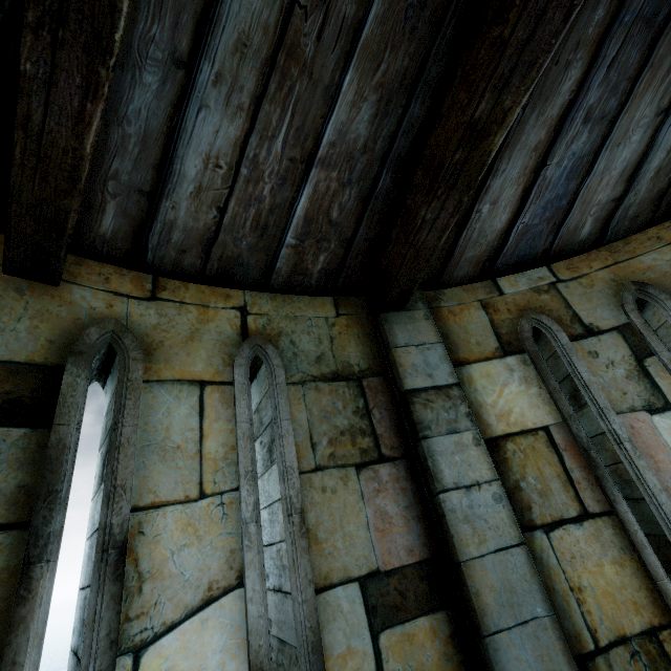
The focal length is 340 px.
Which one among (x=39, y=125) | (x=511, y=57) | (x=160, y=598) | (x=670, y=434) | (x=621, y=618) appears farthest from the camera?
(x=670, y=434)

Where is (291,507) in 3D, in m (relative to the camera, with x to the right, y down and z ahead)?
(-0.26, 1.02, 1.99)

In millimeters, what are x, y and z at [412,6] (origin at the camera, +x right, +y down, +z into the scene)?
(325, -1385, 1414)

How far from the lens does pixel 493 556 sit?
2068 millimetres

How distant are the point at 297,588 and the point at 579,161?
321cm

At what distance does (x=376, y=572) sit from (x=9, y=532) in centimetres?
181

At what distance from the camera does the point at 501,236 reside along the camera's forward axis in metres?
2.81

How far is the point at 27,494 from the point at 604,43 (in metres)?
3.47

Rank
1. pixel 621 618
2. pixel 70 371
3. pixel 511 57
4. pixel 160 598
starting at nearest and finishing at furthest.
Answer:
pixel 511 57 < pixel 160 598 < pixel 70 371 < pixel 621 618

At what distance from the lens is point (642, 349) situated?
2.79 m

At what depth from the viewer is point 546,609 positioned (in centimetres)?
196

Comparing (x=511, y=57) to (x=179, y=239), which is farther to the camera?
(x=179, y=239)

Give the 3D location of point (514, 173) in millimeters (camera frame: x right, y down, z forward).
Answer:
(1210, -1097, 2271)

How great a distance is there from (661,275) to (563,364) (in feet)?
3.95

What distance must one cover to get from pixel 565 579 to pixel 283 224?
2946 millimetres

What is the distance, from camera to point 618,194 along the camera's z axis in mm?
2654

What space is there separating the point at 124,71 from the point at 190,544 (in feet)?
7.23

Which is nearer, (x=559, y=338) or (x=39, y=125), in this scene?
(x=39, y=125)

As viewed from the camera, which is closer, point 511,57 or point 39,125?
point 39,125

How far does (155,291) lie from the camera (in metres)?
2.35

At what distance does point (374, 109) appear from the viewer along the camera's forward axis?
174 cm

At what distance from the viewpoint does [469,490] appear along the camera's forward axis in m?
2.25

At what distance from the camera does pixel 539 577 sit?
2043 mm
